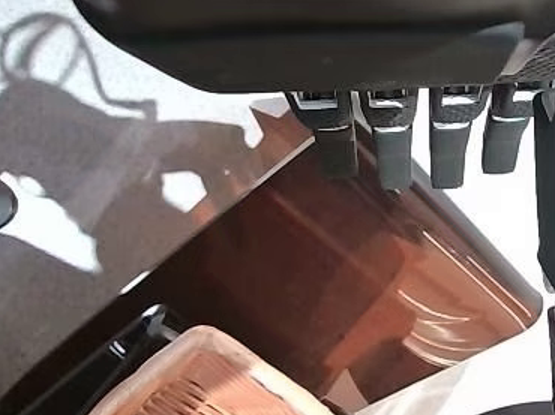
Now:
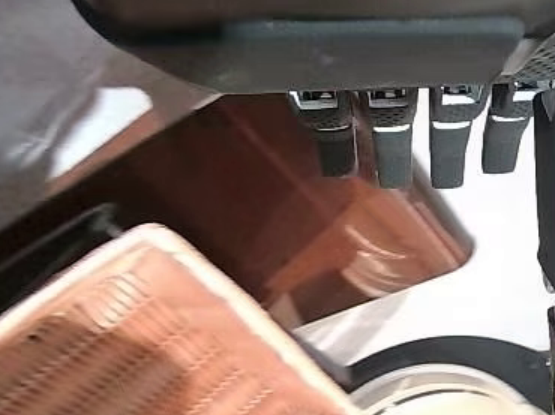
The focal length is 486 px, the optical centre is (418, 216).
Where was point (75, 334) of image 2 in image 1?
out of view
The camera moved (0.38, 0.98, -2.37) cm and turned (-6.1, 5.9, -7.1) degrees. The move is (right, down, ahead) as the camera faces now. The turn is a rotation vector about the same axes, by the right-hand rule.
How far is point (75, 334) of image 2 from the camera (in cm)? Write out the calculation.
Match in image 1: out of view, so can't triangulate
Depth by eye ≈ 28.6 cm
